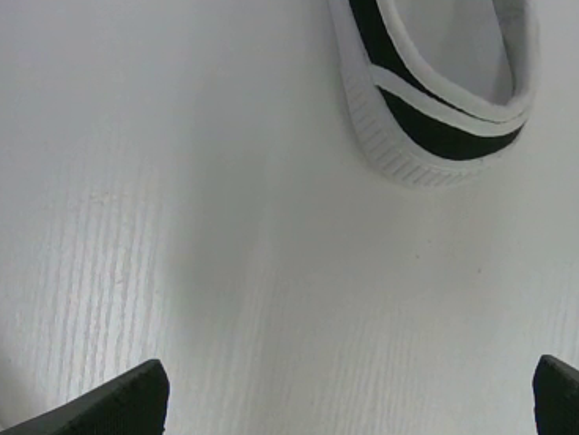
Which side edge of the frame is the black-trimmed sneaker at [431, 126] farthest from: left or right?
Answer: Left.
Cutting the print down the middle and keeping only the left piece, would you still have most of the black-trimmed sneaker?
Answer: No.
